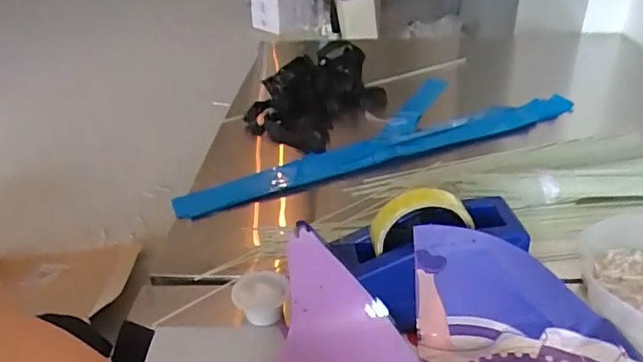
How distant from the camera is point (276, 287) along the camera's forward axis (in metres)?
0.513

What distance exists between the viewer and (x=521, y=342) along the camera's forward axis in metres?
0.469

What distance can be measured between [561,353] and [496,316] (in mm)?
62

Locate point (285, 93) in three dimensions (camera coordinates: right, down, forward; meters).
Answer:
(-0.061, -0.150, 0.932)

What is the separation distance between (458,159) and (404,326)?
0.319 meters

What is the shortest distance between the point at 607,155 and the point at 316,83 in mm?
444

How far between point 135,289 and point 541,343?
3.408ft

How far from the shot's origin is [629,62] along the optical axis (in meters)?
1.049

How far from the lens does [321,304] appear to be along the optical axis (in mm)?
456

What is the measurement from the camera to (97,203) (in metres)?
1.619

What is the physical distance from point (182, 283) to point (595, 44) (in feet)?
3.143

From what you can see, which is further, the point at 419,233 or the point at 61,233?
the point at 61,233

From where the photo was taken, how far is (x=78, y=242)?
1.621m

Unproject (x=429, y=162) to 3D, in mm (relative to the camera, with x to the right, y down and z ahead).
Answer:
(144, -24, 728)

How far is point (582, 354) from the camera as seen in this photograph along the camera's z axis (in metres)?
0.457

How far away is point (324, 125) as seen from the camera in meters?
0.828

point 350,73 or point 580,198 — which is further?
point 350,73

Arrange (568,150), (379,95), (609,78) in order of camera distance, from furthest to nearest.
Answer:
(609,78) → (379,95) → (568,150)

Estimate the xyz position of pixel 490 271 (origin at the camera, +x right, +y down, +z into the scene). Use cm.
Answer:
(14.1, 7.6, 45.6)

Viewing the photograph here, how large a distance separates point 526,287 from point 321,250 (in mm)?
178

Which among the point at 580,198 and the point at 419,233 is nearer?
the point at 419,233

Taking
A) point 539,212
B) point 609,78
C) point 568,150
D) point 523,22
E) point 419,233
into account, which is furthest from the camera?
point 523,22

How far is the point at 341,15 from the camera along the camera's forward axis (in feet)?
8.166
